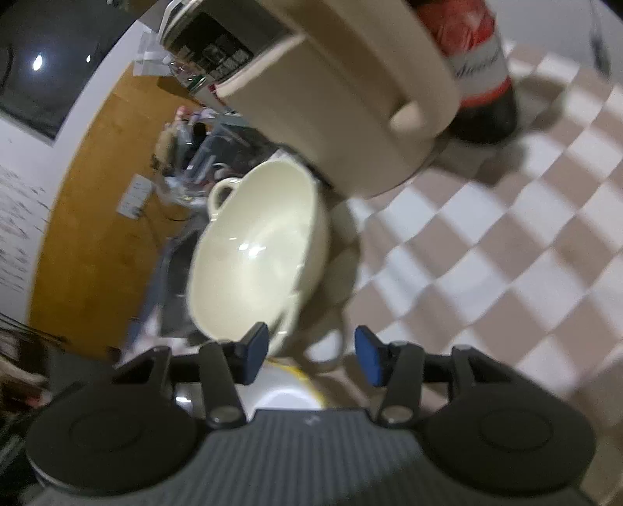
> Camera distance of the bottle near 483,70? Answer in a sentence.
The distance from the camera to the bottle near 483,70 is 13.3 centimetres.
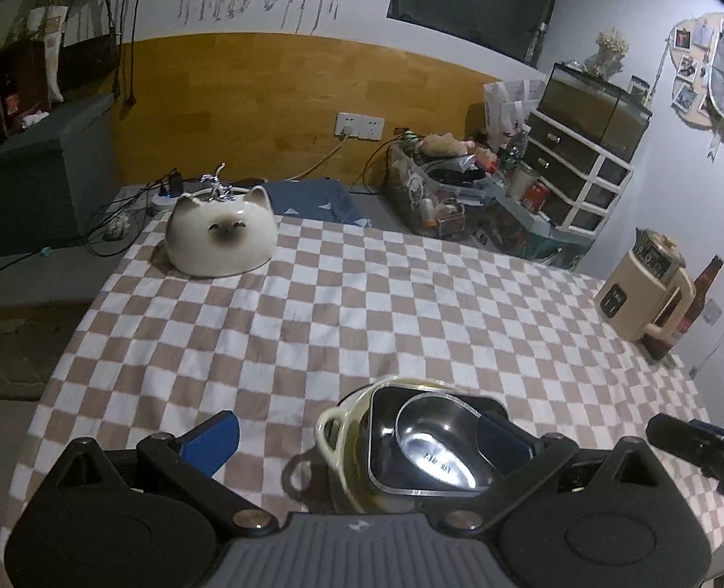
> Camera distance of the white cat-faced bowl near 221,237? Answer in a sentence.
The distance from the camera to the white cat-faced bowl near 221,237 is 47.4 centimetres.
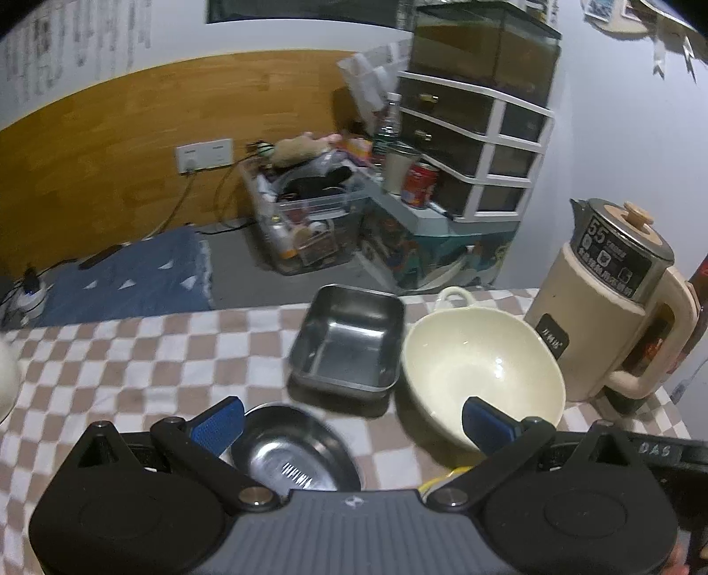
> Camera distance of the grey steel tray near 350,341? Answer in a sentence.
The distance from the camera to the grey steel tray near 350,341 is 39.0 centimetres.
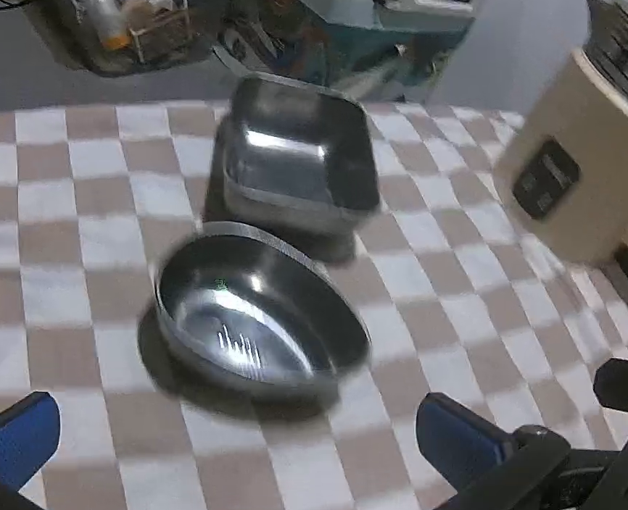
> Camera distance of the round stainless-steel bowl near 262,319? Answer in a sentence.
The distance from the camera to the round stainless-steel bowl near 262,319 is 30.8 centimetres.
